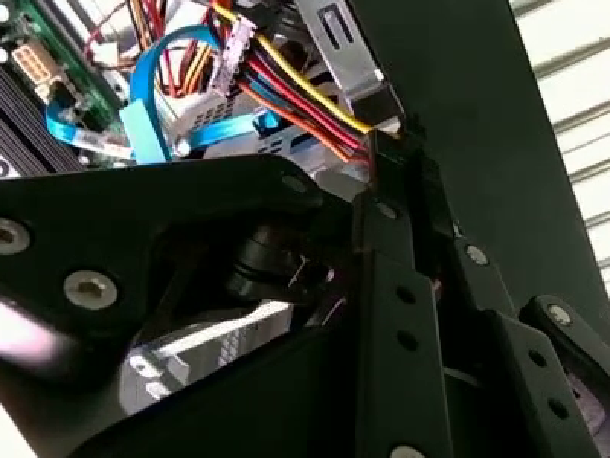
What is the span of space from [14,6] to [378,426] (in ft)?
1.019

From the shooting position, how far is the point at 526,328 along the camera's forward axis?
9.9cm

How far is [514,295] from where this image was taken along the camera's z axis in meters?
0.202

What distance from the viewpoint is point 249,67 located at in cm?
15.6

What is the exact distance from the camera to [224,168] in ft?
0.353

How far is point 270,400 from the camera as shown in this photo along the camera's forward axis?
0.075 m

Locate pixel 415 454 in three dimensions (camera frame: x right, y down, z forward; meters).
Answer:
(0.012, 0.025, 0.067)

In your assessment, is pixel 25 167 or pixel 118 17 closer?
pixel 118 17

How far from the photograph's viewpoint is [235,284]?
111 mm

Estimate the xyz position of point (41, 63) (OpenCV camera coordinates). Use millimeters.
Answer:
(-132, -83, 311)

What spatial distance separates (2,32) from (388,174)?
0.848ft

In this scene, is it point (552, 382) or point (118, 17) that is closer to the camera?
point (552, 382)

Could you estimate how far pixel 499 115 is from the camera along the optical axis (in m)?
0.164

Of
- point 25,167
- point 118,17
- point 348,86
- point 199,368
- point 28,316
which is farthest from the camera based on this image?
point 25,167

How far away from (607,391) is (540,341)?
19mm

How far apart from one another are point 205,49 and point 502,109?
0.458 feet

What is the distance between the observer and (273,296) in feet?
0.371

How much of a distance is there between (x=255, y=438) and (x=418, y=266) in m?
0.068

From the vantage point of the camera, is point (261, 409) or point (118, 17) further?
point (118, 17)

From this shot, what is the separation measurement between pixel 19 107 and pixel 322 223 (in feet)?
0.893

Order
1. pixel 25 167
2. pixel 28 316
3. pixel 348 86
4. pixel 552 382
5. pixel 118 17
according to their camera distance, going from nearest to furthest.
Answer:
pixel 28 316 < pixel 552 382 < pixel 348 86 < pixel 118 17 < pixel 25 167

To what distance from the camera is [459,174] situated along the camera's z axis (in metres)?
0.176

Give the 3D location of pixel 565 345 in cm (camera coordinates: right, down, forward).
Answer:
(4.9, 2.2, 11.1)
